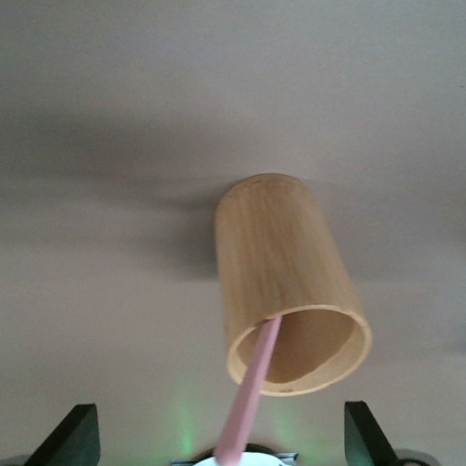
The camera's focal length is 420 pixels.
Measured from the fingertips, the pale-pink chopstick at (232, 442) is 1.8 centimetres away.
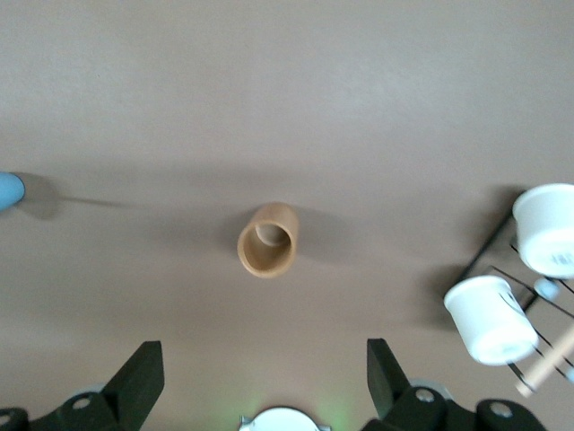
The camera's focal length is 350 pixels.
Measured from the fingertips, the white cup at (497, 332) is 39.9 centimetres away.
